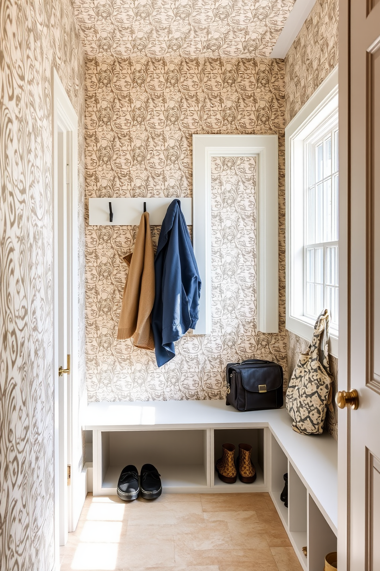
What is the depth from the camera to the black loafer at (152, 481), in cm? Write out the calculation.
Edges: (149, 463), (149, 499)
True span across the view ≈ 20.7 cm
Span in the image = 499 − 463 = 36 px
Focal length ≈ 420 px
Distance = focal length × true span / span in the image = 420 × 20.7 / 36 = 241.5 cm
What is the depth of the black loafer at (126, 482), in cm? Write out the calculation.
Edges: (128, 465), (128, 500)
True span across the view ≈ 20.5 cm
Span in the image = 500 − 465 = 35 px
Distance = focal length × true span / span in the image = 420 × 20.5 / 35 = 246.0 cm
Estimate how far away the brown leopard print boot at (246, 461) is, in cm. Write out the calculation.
Edges: (241, 443), (248, 483)
True span across the view ≈ 24.7 cm
Span in the image = √((248 − 241)² + (483 − 443)²) = 41 px
Distance = focal length × true span / span in the image = 420 × 24.7 / 41 = 253.0 cm
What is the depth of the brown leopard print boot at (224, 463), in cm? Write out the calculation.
Edges: (224, 443), (227, 483)
True span across the view ≈ 24.1 cm
Span in the image = √((227 − 224)² + (483 − 443)²) = 40 px
Distance = focal length × true span / span in the image = 420 × 24.1 / 40 = 253.1 cm
